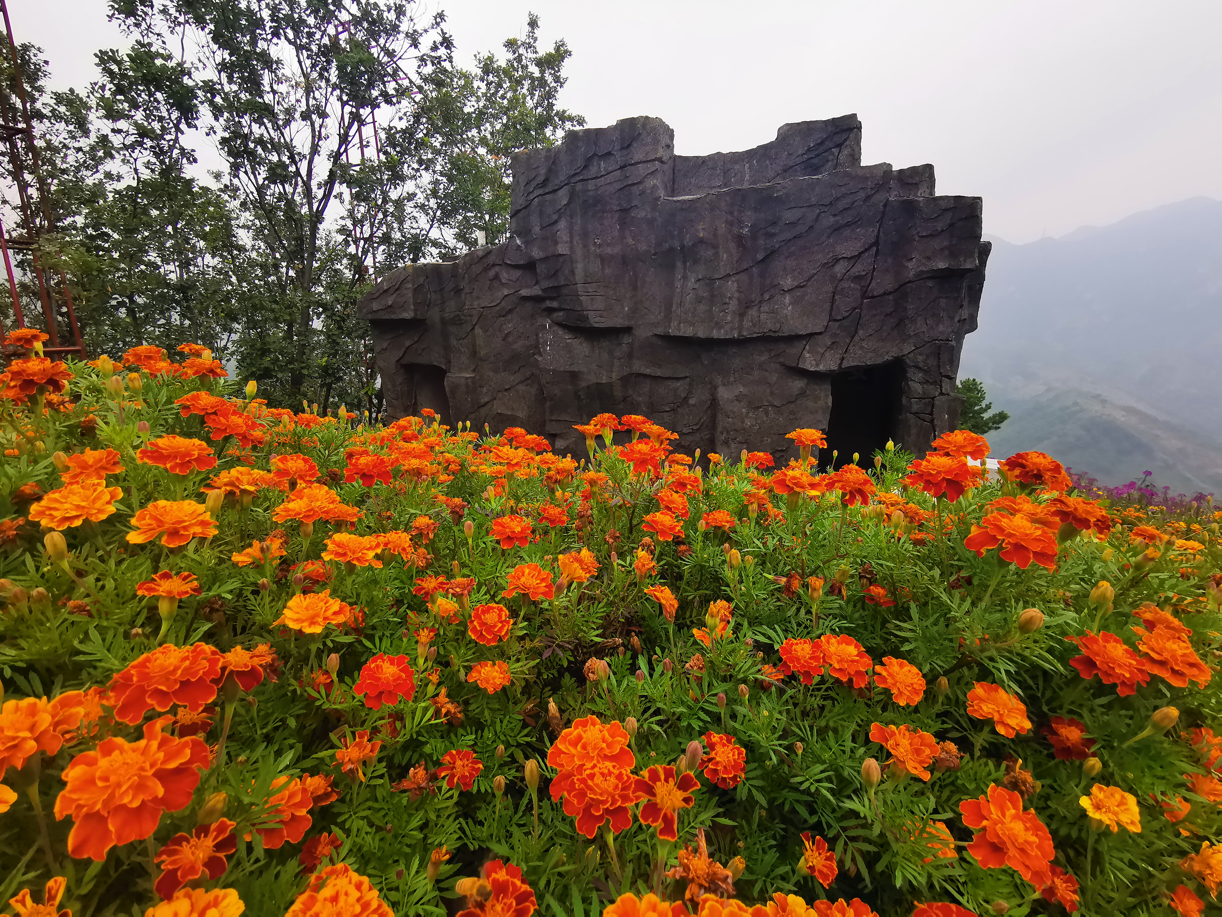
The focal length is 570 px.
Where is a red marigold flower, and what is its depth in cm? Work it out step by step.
Location: (129, 789)
Opposite edges: (70, 833), (202, 740)
Size in the image = √((202 - 70)² + (833 - 740)²) = 161 px
Actual size ≈ 5.3 cm
Distance = focal length × actual size / size in the image = 570 × 5.3 / 161 = 18.8 cm
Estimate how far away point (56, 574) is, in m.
0.25
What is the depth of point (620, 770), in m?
0.20
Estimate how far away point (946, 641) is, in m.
0.26
